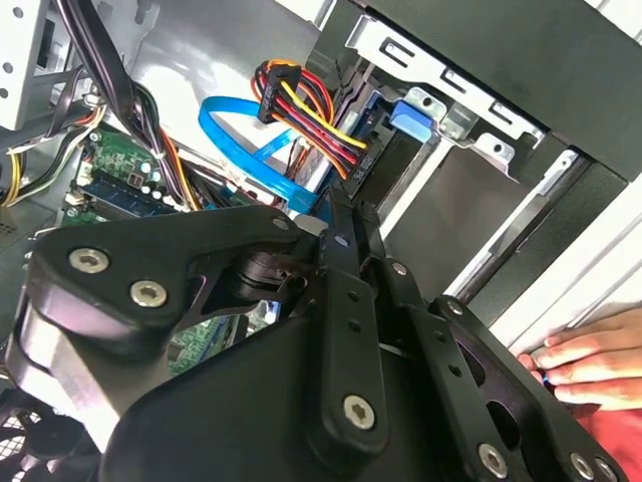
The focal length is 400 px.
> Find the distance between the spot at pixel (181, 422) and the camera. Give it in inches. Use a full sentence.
In camera coordinates, the spot at pixel (181, 422) has a depth of 2.3 inches.
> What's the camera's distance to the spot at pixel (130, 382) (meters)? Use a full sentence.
The z-distance from the camera to the spot at pixel (130, 382) is 0.068 meters.
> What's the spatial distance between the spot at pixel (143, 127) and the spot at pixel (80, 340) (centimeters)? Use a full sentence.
Measured point to point, the spot at pixel (143, 127) and the spot at pixel (80, 340) are 20.2 centimeters apart.
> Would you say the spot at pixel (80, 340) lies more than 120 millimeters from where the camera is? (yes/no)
no
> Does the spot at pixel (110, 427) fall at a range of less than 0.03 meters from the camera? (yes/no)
no
